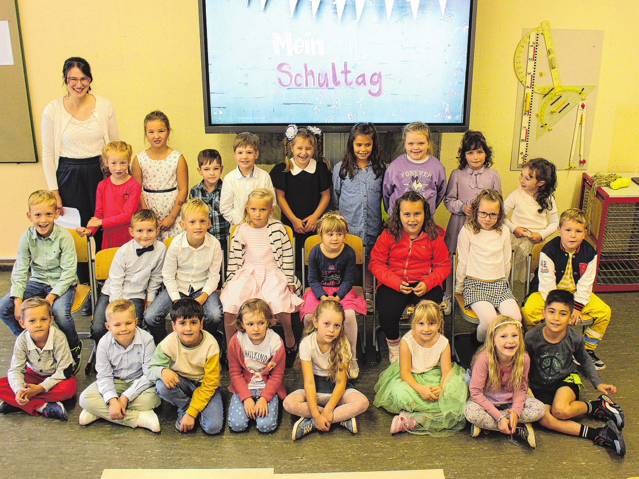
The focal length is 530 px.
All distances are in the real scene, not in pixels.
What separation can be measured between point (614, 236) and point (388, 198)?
6.81 ft

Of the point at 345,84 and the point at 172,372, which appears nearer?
the point at 172,372

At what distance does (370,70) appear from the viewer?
384cm

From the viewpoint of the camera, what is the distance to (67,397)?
278 centimetres

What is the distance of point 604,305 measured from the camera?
3.05 meters

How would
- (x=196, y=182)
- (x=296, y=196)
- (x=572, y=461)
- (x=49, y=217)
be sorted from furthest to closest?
(x=196, y=182) → (x=296, y=196) → (x=49, y=217) → (x=572, y=461)

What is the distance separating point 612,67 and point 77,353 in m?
4.31

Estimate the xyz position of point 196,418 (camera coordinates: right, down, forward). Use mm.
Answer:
(-615, 896, 2656)

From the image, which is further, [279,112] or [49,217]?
[279,112]

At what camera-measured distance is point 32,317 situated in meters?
2.67

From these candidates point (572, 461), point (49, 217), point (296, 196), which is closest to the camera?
point (572, 461)

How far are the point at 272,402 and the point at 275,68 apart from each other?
7.75ft

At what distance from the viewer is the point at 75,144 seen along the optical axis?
11.8 feet

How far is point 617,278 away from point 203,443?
3427 mm

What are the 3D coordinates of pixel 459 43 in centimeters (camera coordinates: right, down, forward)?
(99, -139, 379)

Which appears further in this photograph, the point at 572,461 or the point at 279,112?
the point at 279,112

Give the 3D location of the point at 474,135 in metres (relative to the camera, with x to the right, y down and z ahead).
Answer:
(1.04, -0.70, 3.59)

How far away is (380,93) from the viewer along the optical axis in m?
3.89

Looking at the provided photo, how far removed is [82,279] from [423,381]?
8.23 feet

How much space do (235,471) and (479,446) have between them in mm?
1268

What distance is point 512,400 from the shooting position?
2613mm

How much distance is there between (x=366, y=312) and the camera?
318cm

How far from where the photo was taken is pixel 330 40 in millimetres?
3780
